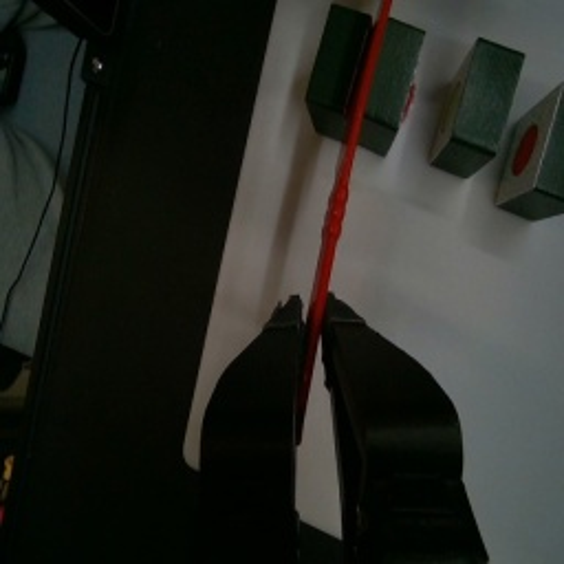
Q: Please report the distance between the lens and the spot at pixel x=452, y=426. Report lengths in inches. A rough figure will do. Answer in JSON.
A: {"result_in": 3}
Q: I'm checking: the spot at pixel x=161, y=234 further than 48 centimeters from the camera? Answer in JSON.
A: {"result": false}
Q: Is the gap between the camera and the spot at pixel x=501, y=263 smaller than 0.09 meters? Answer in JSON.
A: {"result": false}
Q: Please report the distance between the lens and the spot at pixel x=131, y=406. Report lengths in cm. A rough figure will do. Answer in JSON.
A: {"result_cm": 22}
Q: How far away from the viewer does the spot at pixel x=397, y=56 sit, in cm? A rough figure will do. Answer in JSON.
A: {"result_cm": 15}
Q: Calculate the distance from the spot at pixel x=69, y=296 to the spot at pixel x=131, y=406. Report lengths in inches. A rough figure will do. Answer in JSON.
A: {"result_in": 3}
